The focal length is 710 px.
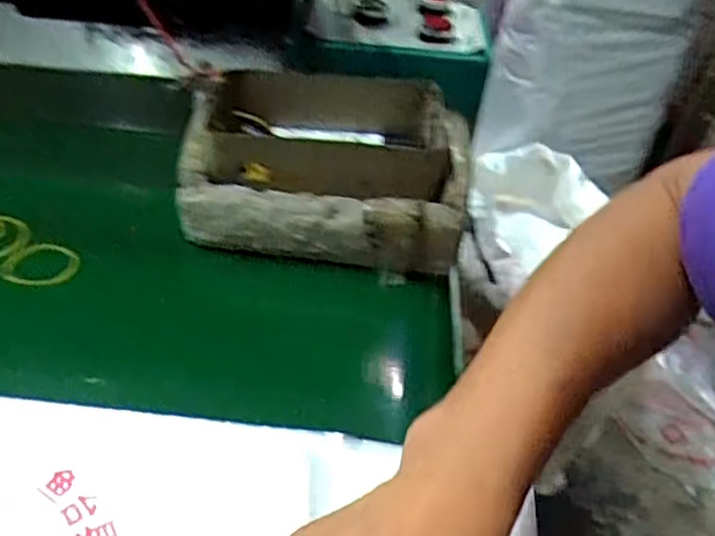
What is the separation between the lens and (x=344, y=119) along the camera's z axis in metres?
0.555

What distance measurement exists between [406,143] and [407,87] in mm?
50

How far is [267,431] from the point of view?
373 millimetres

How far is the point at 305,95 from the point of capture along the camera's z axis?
1.777ft

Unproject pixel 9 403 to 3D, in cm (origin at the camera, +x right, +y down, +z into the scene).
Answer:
(-18.2, 7.1, 36.7)

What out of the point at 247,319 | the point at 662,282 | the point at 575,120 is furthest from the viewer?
the point at 575,120

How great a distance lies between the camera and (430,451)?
0.953ft

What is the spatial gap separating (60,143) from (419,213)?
1.133 ft

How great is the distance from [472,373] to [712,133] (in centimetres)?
152.6

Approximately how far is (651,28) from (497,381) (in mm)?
1305

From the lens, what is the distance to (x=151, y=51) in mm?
575

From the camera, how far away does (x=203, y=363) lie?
23.04 inches

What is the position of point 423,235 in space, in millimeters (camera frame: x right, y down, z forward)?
(44, -21, 476)

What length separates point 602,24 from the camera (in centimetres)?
139.3

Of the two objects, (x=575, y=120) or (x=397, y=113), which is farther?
(x=575, y=120)

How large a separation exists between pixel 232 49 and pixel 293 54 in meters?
0.049

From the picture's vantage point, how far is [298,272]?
0.502 m

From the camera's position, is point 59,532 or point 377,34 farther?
point 377,34

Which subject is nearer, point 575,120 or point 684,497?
point 684,497

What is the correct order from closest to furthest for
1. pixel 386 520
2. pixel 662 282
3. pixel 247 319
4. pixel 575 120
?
pixel 386 520
pixel 662 282
pixel 247 319
pixel 575 120

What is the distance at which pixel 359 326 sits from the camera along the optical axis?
0.514 metres

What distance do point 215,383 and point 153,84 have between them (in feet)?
0.823

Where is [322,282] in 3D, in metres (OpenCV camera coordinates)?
(-0.025, 0.010, 0.501)
